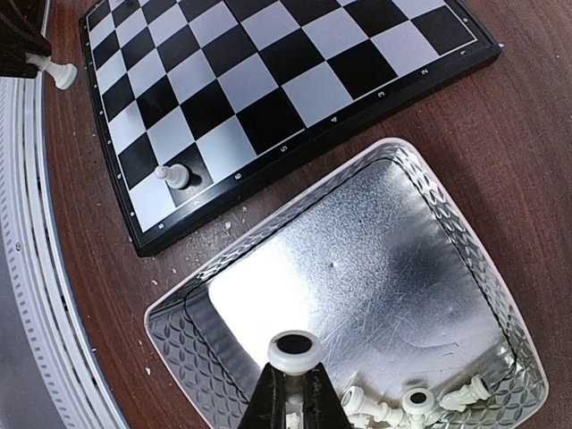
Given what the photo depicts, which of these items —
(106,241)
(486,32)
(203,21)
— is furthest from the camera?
(106,241)

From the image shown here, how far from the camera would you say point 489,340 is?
150 millimetres

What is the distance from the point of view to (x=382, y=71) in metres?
0.160

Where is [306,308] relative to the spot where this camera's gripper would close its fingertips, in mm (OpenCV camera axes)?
(8, 4, 85)

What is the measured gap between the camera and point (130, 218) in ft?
0.636

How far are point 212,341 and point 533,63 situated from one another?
30.0 centimetres

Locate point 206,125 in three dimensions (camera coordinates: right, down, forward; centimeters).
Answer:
(-5.3, -5.5, 18.2)

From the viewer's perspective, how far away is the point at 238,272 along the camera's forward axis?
0.612 ft

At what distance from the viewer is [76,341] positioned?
22.9 centimetres

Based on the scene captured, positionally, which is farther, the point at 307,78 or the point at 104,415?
the point at 104,415

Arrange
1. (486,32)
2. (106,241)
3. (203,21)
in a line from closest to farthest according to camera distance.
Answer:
(486,32) → (203,21) → (106,241)

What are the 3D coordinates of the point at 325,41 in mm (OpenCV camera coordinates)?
(22, -106, 167)

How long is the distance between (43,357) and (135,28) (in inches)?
14.23

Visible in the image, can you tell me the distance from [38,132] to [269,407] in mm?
363

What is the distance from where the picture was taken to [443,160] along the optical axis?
0.165 meters

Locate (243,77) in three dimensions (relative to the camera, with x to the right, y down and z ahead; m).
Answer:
(-0.030, -0.085, 0.178)

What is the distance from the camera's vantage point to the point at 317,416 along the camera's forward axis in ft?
0.202

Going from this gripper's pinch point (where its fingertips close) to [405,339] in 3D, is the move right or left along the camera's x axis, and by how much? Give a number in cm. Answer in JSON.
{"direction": "right", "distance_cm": 6.8}

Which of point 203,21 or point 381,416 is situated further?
point 203,21

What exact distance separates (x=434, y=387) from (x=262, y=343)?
0.117m

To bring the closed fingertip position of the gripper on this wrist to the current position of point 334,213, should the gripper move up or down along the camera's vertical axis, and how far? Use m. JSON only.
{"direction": "up", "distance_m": 0.054}

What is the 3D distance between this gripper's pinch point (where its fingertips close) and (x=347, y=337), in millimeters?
89

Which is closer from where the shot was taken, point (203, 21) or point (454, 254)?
point (454, 254)

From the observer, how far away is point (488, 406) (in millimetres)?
131

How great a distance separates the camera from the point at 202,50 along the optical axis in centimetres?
18.6

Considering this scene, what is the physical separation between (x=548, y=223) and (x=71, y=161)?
1.275 feet
